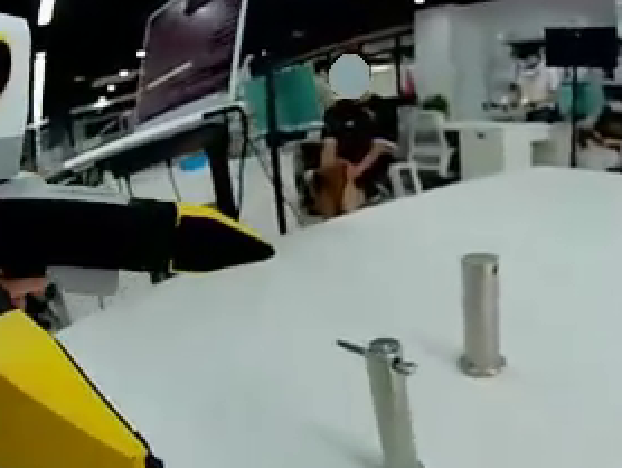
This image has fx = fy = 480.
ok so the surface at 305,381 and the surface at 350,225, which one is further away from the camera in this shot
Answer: surface at 350,225
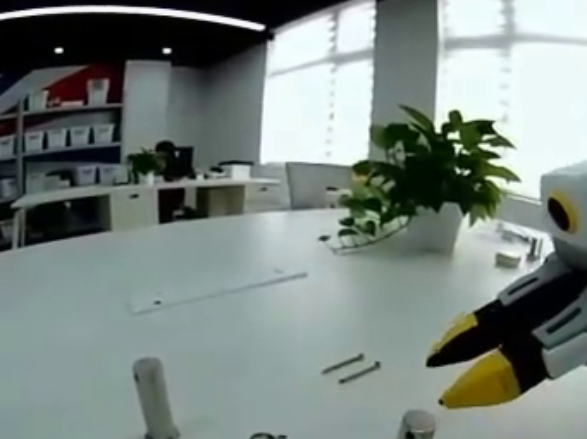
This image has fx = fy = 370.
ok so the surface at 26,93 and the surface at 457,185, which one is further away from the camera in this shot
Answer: surface at 26,93
